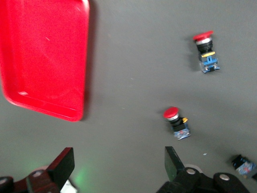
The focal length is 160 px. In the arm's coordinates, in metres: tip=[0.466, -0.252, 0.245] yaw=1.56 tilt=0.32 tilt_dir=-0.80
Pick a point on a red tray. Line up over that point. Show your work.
Red tray: pixel (44, 56)
Going straight down, the gripper lands at: (147, 93)
Offset right in the image ~ -0.286 m
Offset up in the image ~ 0.092 m
Image right, in the arm's axes = (cos(yaw), sin(yaw)) = (cos(1.56), sin(1.56)) = (0.011, 1.000)
Image up, in the arm's axes = (-sin(yaw), cos(yaw)) = (-1.000, 0.011)
Move = offset right * image right + offset up * image up = -0.286 * (0.011, 1.000) + 0.092 * (-1.000, 0.011) = (-0.095, -0.285) m
New position = tip + move = (0.466, -0.252) + (-0.095, -0.285) = (0.371, -0.537) m
Distance to move = sqrt((-0.095)**2 + (-0.285)**2) = 0.300 m
Lined up before the move (within 0.02 m)? 0.300 >= 0.02, so no
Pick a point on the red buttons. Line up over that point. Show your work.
Red buttons: pixel (176, 122)
Going straight down, the gripper lands at: (147, 93)
Offset right in the image ~ 0.071 m
Offset up in the image ~ -0.062 m
Image right, in the arm's axes = (cos(yaw), sin(yaw)) = (cos(1.56), sin(1.56)) = (0.011, 1.000)
Image up, in the arm's axes = (-sin(yaw), cos(yaw)) = (-1.000, 0.011)
Move = offset right * image right + offset up * image up = 0.071 * (0.011, 1.000) + (-0.062) * (-1.000, 0.011) = (0.063, 0.070) m
New position = tip + move = (0.466, -0.252) + (0.063, 0.070) = (0.529, -0.182) m
Distance to move = sqrt(0.063**2 + 0.070**2) = 0.094 m
Lined up before the move (within 0.02 m)? 0.094 >= 0.02, so no
